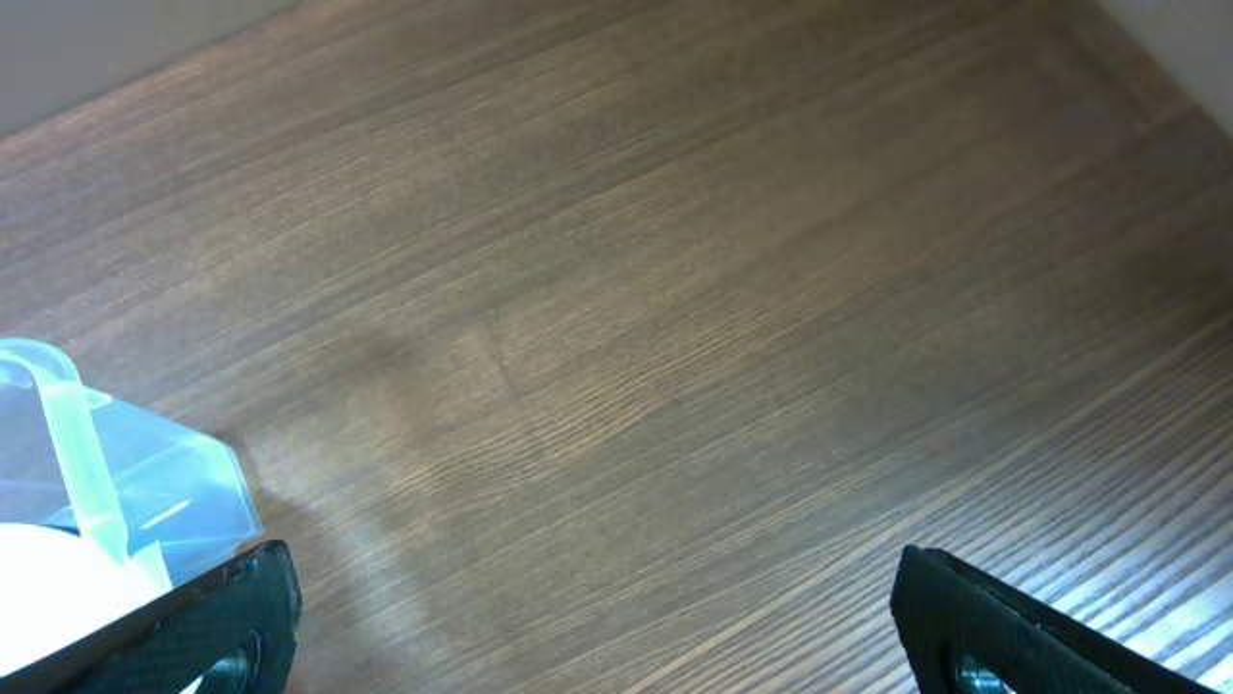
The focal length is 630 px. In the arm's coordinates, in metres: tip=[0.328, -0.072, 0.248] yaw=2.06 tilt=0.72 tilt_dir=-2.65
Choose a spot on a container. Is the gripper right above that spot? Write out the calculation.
Container: at (122, 479)
Going straight down, the gripper lands at: (611, 544)
Gap right in the picture ≈ -0.203 m
Gap up in the picture ≈ 0.025 m
Picture right, in the arm's axes = (cos(yaw), sin(yaw)) = (cos(2.06), sin(2.06)) = (-0.470, 0.883)
Picture up, in the arm's axes = (-sin(yaw), cos(yaw)) = (-0.883, -0.470)
Move = gap right * picture right + gap up * picture up = -0.203 * (-0.470, 0.883) + 0.025 * (-0.883, -0.470) = (0.073, -0.191) m
Goal = tip + move = (0.328, -0.072) + (0.073, -0.191) = (0.401, -0.263) m
Length of the move = sqrt(0.073^2 + (-0.191)^2) = 0.204 m
Lined up (within 0.02 m)? 0.204 >= 0.02, so no
